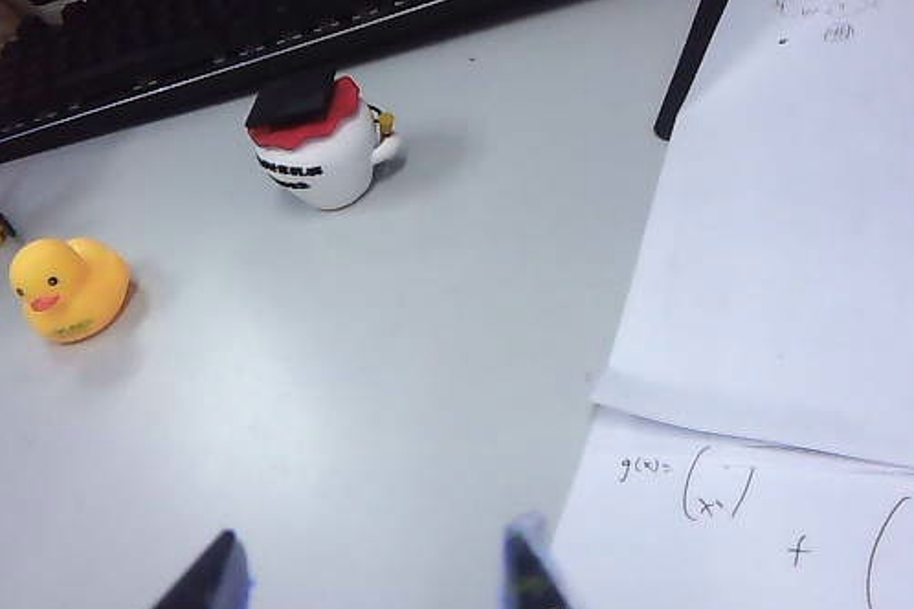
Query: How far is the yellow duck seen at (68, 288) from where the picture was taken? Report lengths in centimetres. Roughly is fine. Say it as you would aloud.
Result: Thirty-four centimetres.
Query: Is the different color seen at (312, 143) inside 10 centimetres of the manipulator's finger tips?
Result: No.
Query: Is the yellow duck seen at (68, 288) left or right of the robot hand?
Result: Left.
